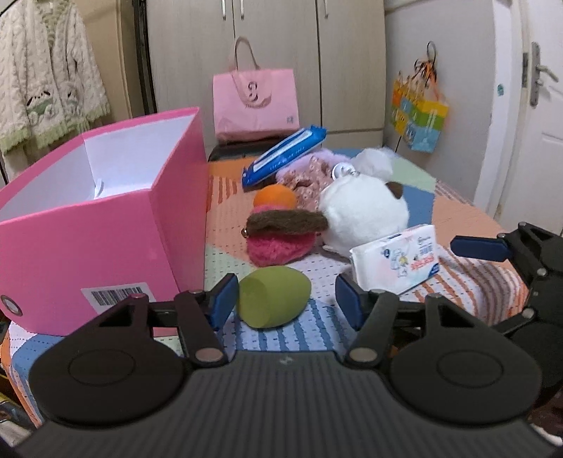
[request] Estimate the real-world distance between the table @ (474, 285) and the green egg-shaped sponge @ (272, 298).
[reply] around 17.8 centimeters
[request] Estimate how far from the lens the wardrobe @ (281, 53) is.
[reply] around 93.8 centimeters
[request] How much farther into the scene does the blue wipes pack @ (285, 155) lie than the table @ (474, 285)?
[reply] around 15.2 centimeters
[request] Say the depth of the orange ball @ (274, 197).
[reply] around 26.4 centimeters
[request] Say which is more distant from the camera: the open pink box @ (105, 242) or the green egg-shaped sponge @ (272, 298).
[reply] the green egg-shaped sponge
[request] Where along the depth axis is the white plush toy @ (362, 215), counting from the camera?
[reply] around 19.7 centimeters
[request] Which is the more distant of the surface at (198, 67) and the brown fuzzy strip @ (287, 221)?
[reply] the surface at (198, 67)
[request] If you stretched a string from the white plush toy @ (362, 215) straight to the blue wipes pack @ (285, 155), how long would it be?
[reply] around 16.9 centimeters
